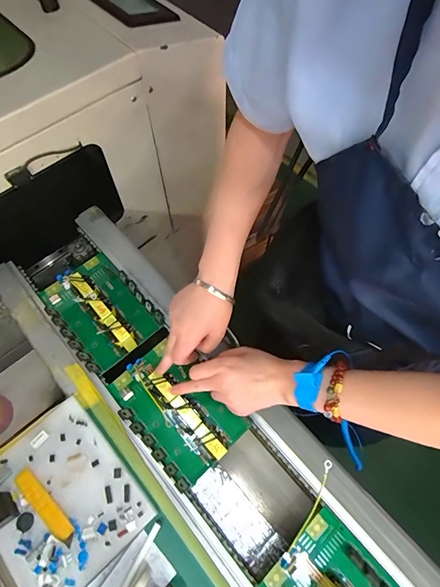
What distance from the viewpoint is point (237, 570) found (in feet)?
1.359

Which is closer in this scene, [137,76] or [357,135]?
[357,135]

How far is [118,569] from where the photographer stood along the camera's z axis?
0.410 metres

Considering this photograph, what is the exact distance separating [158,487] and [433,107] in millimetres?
470

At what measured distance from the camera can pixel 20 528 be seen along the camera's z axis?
423 millimetres

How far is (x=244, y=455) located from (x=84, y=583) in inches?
10.31

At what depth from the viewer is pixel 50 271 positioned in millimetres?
680

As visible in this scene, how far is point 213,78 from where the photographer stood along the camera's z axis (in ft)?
2.110

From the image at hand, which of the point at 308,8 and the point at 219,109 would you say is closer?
the point at 308,8

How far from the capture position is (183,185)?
0.789m

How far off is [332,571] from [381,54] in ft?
1.682

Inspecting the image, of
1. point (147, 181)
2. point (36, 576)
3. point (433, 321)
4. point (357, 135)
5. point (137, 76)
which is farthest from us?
point (147, 181)

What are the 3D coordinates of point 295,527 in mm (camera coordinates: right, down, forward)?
(112, 349, 533)

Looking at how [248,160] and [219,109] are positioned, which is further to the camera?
[219,109]

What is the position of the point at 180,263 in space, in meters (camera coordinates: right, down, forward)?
(-0.106, -0.080, 0.950)

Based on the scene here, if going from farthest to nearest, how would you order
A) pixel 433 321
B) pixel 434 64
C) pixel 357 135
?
pixel 433 321
pixel 357 135
pixel 434 64

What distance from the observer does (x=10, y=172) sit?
497mm

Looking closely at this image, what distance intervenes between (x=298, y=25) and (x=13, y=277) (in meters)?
0.548

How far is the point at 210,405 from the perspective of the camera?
50.1 cm

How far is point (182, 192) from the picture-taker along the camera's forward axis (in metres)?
0.804

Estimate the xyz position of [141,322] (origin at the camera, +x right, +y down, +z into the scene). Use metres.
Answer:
(-0.122, 0.046, 0.559)

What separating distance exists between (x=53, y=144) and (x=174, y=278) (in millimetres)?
489

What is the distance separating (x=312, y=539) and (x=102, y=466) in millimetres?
271
